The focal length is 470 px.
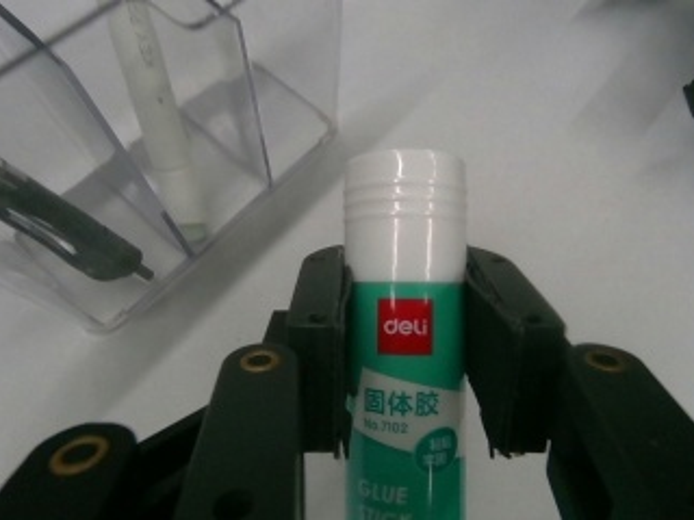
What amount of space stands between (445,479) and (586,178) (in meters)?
0.166

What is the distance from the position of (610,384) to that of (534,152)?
0.163m

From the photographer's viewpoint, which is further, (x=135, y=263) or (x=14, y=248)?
(x=135, y=263)

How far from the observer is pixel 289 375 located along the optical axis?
64 mm

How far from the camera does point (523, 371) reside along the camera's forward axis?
68 mm

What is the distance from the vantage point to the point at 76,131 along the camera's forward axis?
0.099 metres

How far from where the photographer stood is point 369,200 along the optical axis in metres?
0.080

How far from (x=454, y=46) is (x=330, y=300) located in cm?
19.5

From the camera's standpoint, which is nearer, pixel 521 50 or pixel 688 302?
pixel 688 302

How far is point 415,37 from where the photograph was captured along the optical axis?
22.7 cm

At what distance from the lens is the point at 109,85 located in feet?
0.322

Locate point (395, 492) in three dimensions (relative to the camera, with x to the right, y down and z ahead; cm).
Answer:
(0.8, 3.7, 7.5)

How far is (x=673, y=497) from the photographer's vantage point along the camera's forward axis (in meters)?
0.046

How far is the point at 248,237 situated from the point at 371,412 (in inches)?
4.68

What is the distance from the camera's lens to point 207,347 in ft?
0.542

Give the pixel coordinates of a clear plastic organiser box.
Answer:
(111, 163)

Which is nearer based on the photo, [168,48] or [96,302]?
[168,48]

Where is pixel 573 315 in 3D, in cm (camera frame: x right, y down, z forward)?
(8.6, 2.1, 17.6)
